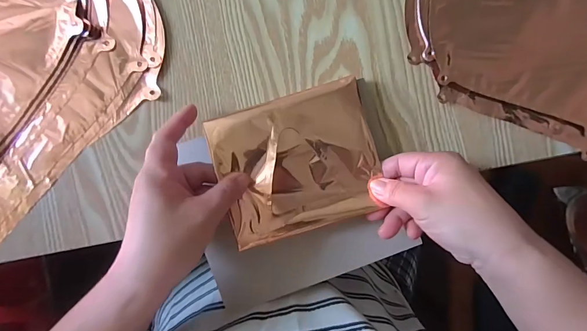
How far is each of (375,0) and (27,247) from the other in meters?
0.393

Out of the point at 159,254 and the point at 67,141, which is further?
the point at 67,141

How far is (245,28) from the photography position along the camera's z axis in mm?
318

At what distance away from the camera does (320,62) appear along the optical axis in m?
0.320

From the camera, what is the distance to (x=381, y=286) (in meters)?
0.436

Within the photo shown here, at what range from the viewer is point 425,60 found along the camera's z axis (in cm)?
32.1

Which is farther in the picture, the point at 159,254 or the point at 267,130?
the point at 267,130

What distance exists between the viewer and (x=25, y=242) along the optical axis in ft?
1.007

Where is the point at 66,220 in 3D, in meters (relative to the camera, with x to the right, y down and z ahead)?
(-0.207, 0.051, 0.311)

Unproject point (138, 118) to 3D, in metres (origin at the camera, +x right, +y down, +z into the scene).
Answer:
(-0.143, -0.044, 0.313)

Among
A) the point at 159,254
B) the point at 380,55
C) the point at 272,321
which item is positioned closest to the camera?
the point at 159,254

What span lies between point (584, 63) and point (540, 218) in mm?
435

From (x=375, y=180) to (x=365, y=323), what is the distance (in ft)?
0.396

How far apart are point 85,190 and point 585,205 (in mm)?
772

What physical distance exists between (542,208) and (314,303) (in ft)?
1.909

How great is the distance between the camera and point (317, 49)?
1.051 ft

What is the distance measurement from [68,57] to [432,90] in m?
0.340

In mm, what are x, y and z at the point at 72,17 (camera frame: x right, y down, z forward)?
(-197, -132, 303)

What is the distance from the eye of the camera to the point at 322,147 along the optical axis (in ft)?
0.998

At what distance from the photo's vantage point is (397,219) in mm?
296

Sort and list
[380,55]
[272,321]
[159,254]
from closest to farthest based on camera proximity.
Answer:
[159,254] < [272,321] < [380,55]

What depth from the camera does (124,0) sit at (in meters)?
0.309
